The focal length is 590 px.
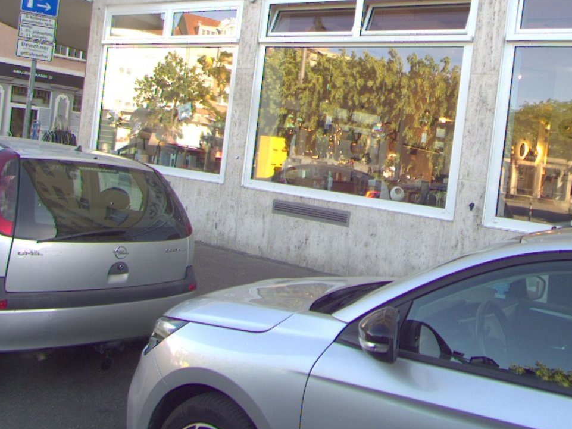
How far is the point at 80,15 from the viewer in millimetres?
11946

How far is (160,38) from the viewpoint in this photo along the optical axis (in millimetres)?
11462

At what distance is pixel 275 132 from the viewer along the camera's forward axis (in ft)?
28.8

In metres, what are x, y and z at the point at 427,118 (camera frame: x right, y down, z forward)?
(3.06, -2.00, 12.31)

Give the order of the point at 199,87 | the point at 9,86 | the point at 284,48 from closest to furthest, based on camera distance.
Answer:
1. the point at 284,48
2. the point at 199,87
3. the point at 9,86

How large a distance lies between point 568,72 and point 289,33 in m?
5.94

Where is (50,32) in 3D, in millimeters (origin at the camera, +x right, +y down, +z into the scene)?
(-2984, -2280, 8094)

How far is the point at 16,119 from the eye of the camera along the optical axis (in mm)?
30946

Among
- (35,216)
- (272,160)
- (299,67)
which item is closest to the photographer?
(35,216)

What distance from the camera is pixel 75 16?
12235 mm

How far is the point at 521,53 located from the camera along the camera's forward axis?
6.29 m

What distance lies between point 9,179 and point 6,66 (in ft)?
82.5

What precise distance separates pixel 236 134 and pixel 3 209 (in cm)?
515

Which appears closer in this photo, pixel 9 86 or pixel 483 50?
pixel 483 50

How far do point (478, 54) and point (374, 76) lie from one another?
10.6 meters

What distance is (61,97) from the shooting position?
2726cm

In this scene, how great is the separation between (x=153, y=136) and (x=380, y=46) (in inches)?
186

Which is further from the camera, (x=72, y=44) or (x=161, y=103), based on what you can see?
(x=72, y=44)

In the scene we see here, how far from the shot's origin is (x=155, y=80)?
11526 millimetres

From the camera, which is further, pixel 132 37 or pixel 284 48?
pixel 132 37

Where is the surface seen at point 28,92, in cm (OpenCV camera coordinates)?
(-1126, -531, 2822)

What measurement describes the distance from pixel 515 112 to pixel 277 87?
11.9ft

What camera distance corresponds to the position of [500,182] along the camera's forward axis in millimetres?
6080
